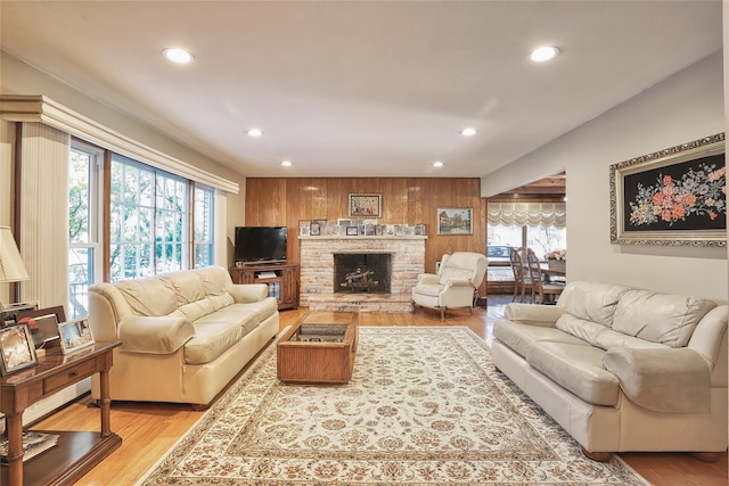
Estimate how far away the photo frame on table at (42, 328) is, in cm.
193.8
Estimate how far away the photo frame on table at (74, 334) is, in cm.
200.1
